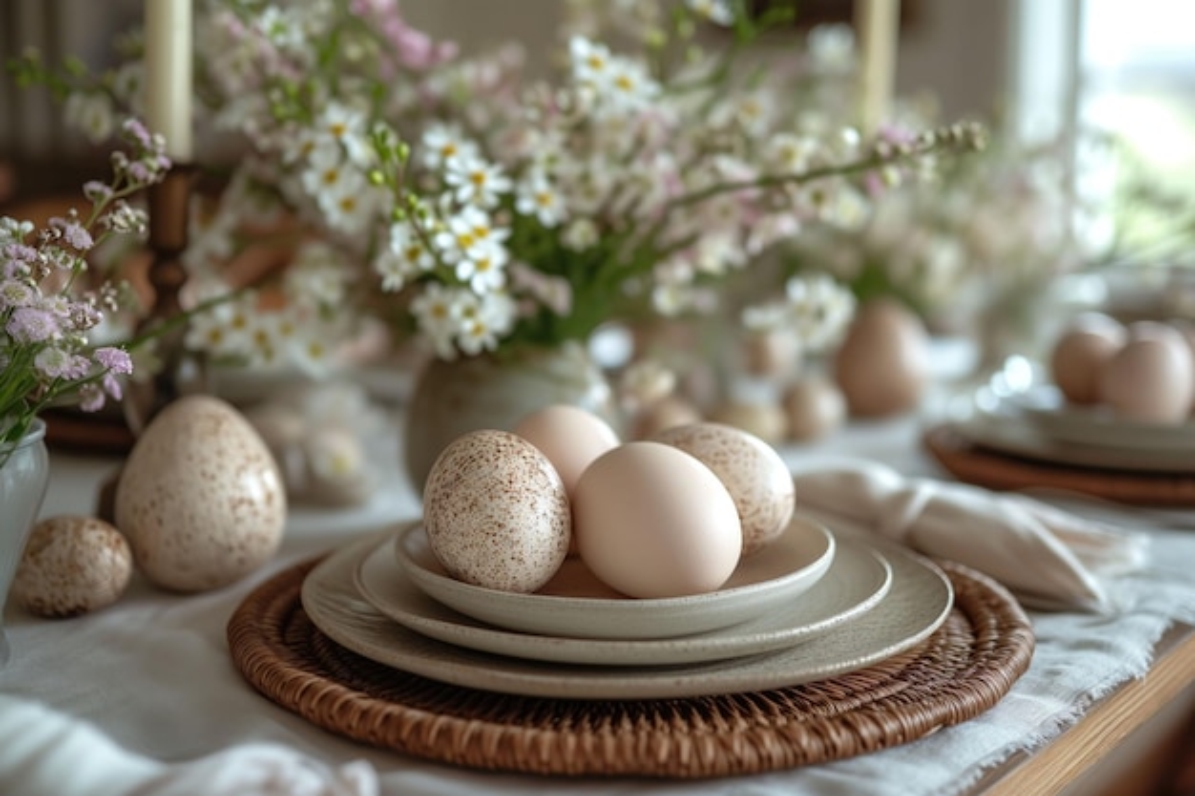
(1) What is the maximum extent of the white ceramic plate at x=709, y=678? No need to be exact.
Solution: about 25 cm
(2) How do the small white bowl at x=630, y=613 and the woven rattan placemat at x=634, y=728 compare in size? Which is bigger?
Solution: the woven rattan placemat
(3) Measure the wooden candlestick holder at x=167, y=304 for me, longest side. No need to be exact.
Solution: about 15 cm
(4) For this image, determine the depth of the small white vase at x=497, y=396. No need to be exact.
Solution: about 108 cm
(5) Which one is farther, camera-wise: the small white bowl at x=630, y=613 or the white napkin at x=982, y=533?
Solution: the white napkin
